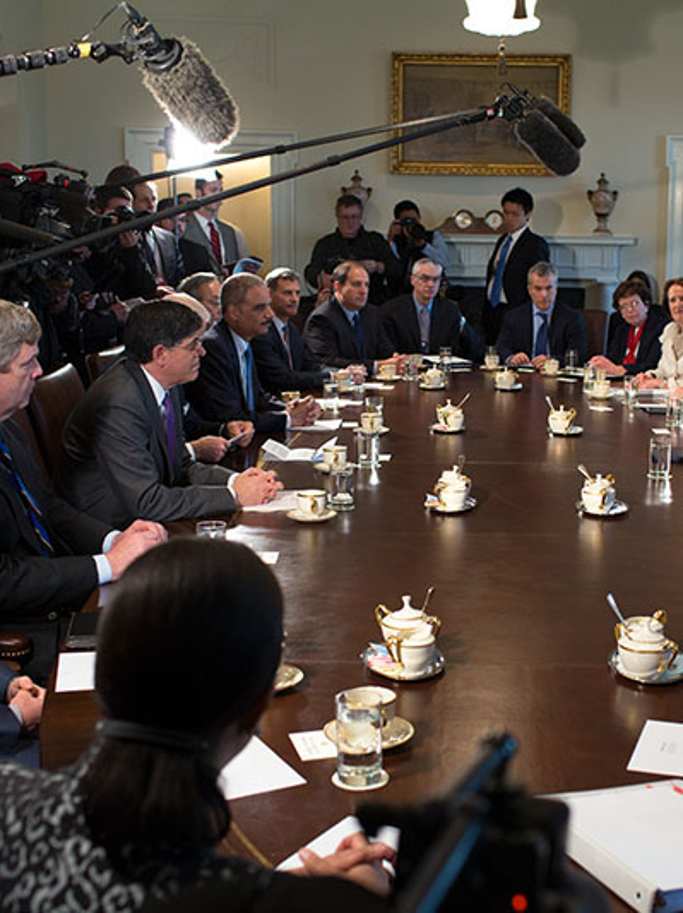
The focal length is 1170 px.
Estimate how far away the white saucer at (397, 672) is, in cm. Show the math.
Opposite edges: (362, 662), (444, 668)
Real size ≈ 14.4 cm
Size in the image = √((444 - 362)² + (668 - 662)²) = 82 px
Distance = focal length · real size / size in the image = 1170 · 14.4 / 82 = 205.5 cm
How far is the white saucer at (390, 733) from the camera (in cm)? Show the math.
Opposite edges: (324, 736), (415, 729)
Real size ≈ 13.9 cm
Size in the image = √((415 - 324)² + (736 - 729)²) = 91 px
Distance = focal length · real size / size in the image = 1170 · 13.9 / 91 = 178.7 cm
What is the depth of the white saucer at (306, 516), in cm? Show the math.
Opposite edges: (286, 517), (337, 515)
Real size ≈ 13.6 cm
Size in the image = √((337 - 286)² + (517 - 515)²) = 51 px
Distance = focal length · real size / size in the image = 1170 · 13.6 / 51 = 312.0 cm
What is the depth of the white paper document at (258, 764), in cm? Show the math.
Opposite edges: (254, 736), (304, 784)
Real size ≈ 9.9 cm
Size in the image = √((304 - 254)² + (784 - 736)²) = 69 px
Distance = focal length · real size / size in the image = 1170 · 9.9 / 69 = 167.9 cm
